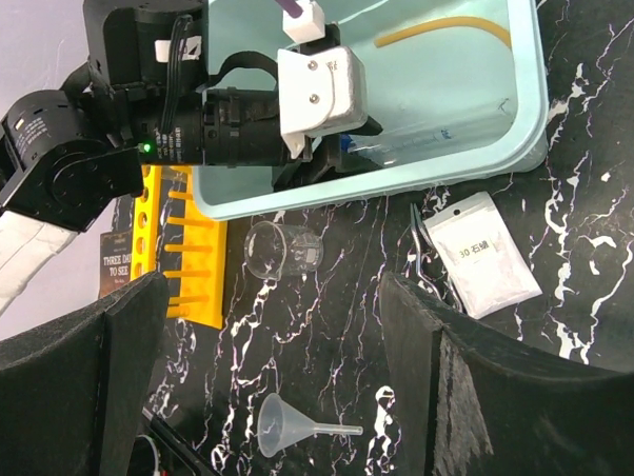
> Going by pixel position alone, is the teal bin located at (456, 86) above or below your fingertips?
above
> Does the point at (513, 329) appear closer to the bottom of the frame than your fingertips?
yes
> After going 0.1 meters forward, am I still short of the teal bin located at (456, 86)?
yes
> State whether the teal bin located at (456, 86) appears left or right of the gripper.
right
